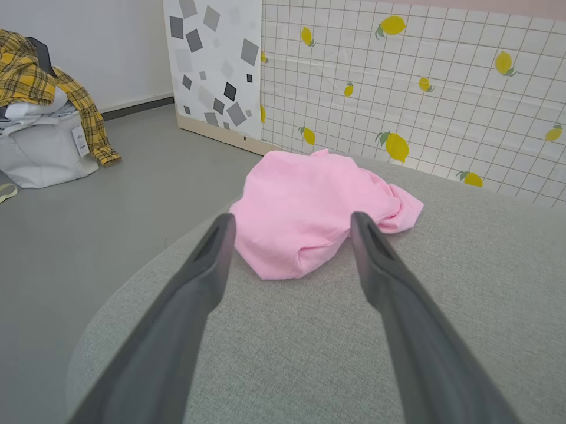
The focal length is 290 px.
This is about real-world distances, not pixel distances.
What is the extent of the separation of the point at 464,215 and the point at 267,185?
266mm

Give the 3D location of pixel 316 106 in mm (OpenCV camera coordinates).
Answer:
(124, -396, 1058)

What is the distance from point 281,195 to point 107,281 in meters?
0.654

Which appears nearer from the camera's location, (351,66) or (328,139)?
(351,66)

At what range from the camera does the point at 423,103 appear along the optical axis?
2.849ft

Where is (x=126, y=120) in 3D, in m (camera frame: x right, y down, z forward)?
(-0.951, -0.559, 1.710)

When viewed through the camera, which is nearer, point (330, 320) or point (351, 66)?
point (330, 320)

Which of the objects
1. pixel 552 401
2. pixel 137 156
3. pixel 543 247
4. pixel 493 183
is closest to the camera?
pixel 552 401

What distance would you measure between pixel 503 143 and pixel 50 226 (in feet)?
4.601

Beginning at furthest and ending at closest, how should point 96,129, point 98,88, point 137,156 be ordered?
point 98,88
point 137,156
point 96,129

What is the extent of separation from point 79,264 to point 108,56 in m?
1.264

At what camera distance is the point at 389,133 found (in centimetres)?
96.7

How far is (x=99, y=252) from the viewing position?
819 mm

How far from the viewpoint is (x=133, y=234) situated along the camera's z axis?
88.4 centimetres

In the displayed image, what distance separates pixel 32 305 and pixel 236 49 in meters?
1.058

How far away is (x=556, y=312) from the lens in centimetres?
25.7

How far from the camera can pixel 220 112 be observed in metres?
1.321

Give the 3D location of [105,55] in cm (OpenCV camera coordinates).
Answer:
(-94.6, -83.4, 146.8)

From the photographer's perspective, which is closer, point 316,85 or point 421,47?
point 421,47

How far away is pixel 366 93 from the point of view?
94.1 cm

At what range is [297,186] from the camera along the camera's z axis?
31.7cm

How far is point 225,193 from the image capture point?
107.6cm

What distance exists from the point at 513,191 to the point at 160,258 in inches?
38.88
